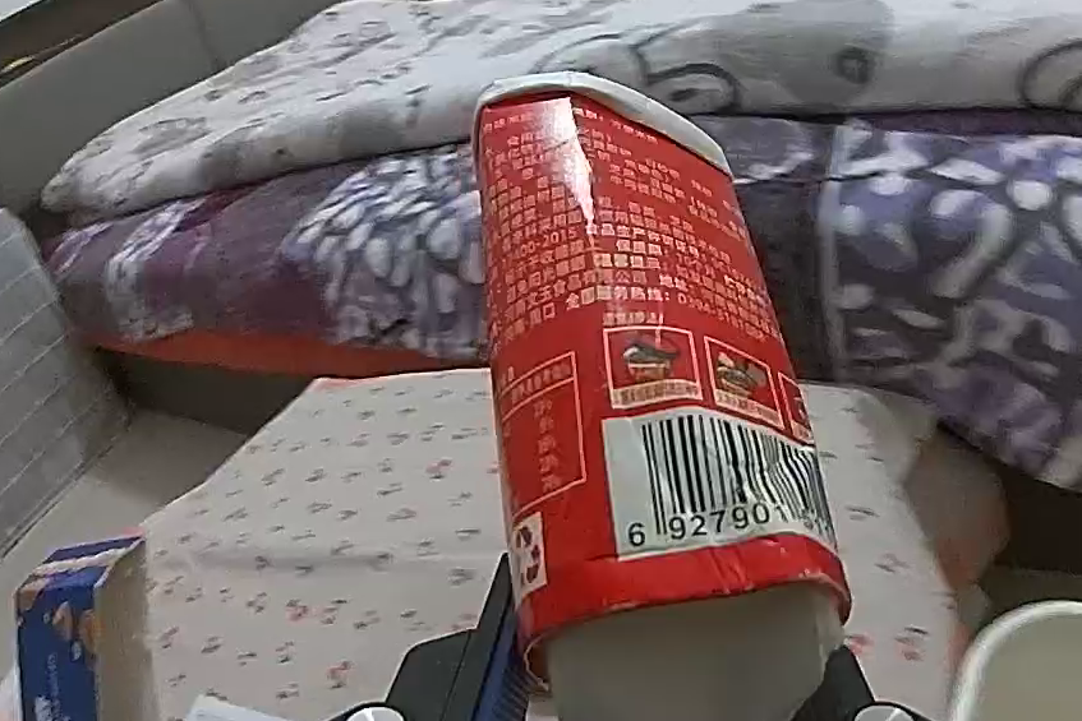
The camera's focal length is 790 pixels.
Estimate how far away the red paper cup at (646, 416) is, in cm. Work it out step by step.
Real span ≈ 3.7 cm
Edges: (496, 433), (804, 400)
Apparent span = √((804 − 496)² + (433 − 400)²) = 310 px
Distance from the camera = focal length × real span ÷ apparent span = 790 × 3.7 ÷ 310 = 9.4 cm
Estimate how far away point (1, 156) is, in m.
1.282
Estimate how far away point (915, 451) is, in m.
0.461
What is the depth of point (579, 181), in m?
0.105
